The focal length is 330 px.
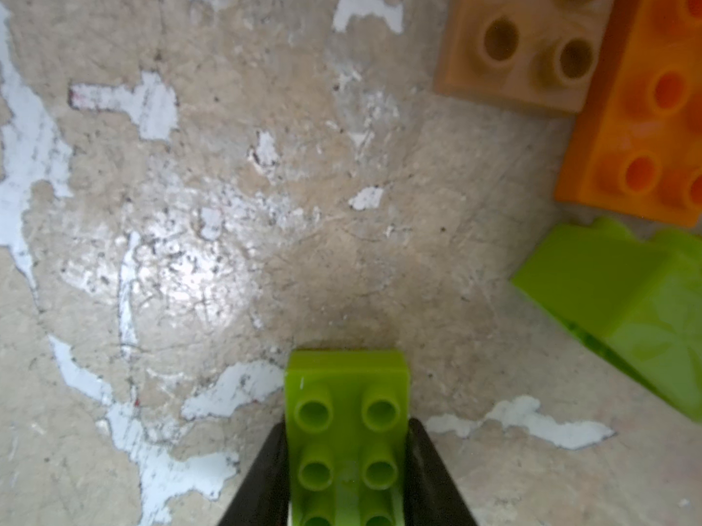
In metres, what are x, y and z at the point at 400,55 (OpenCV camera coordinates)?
(0.011, -0.045, 0.076)

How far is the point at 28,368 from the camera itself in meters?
0.086

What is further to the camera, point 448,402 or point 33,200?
point 448,402

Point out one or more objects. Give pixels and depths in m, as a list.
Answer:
- lime green brick (347, 467): 0.087 m

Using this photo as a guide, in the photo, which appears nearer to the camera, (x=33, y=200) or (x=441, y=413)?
(x=33, y=200)

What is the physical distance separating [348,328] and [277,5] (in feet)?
0.244

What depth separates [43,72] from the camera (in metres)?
0.070

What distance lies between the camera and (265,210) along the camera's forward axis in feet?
0.268

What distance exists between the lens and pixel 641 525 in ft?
0.392

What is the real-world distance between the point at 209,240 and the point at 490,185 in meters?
0.073

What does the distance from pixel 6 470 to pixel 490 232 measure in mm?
150

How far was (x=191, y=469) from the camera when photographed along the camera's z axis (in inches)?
3.88

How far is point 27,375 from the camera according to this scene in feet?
0.285

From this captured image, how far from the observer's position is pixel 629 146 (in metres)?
0.077

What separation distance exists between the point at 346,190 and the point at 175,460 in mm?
89

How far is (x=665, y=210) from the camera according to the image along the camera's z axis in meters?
0.082

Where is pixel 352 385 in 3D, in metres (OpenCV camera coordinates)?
(0.000, 0.028, 0.083)
